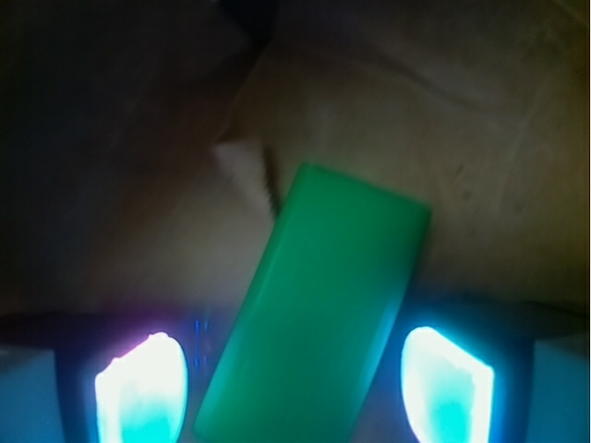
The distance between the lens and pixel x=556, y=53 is 69 millimeters.
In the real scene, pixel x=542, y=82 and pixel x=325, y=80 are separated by 58 millimeters, point to point.
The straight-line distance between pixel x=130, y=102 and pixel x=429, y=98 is 81 millimeters.
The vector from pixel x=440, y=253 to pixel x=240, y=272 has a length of 50 millimeters.
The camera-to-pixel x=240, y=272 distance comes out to 78 millimeters.
